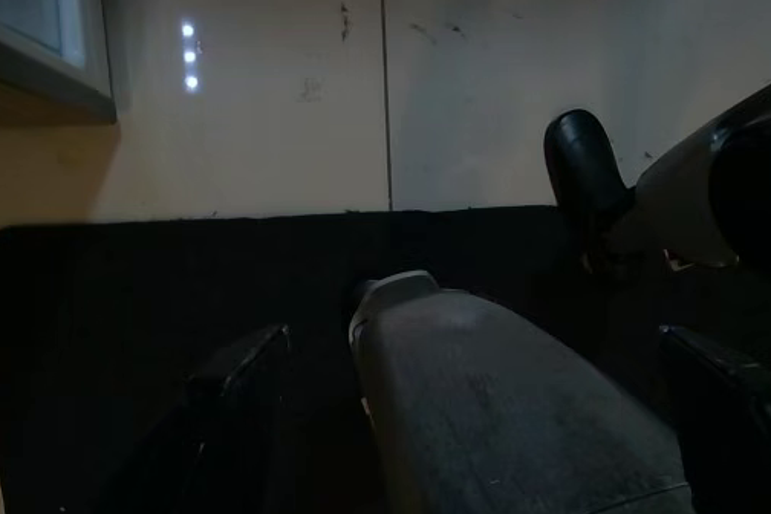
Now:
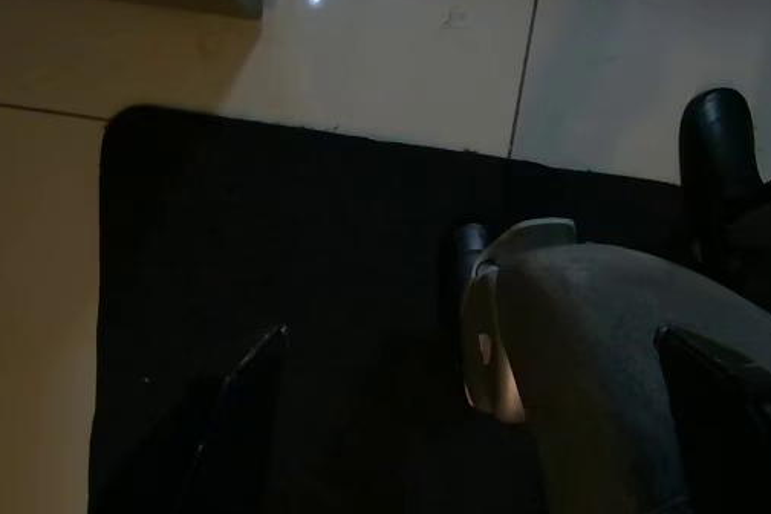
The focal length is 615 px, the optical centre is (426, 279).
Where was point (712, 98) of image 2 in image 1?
[566, 121]
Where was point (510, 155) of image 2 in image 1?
[391, 207]
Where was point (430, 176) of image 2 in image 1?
[318, 242]
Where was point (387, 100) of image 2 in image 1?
[261, 177]
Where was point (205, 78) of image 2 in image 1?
[71, 189]
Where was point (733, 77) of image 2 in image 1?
[582, 97]
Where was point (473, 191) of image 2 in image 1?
[363, 249]
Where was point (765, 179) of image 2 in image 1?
[628, 187]
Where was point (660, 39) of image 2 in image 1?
[507, 76]
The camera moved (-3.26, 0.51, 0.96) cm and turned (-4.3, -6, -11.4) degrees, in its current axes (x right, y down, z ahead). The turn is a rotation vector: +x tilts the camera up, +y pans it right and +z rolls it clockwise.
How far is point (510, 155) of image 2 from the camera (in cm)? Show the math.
In image 1: (391, 207)
Lens distortion: small
Corrected for the turn = (391, 207) rotated by (4.3, 6, 11.4) degrees = (475, 161)
Shift in x = 475 − 510 = -35 px
Pixels from centre = 475 − 426 = 49 px
Depth = (focal length × move right − pixels from centre × move ahead) ÷ shift = (615 × (-3.26) − 49 × 0.96) ÷ (-35) = (-2004.9 − 47.04) ÷ (-35) = -2051.94 ÷ (-35) = 58.6 cm
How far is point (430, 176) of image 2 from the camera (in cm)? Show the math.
In image 1: (318, 242)
Lens distortion: small
Corrected for the turn = (318, 242) rotated by (4.3, 6, 11.4) degrees = (396, 182)
Shift in x = 396 − 430 = -34 px
Pixels from centre = 396 − 426 = -30 px
Depth = (focal length × move right − pixels from centre × move ahead) ÷ shift = (615 × (-3.26) − (-30) × 0.96) ÷ (-34) = (-2004.9 − (-28.8)) ÷ (-34) = -1976.1 ÷ (-34) = 58.1 cm
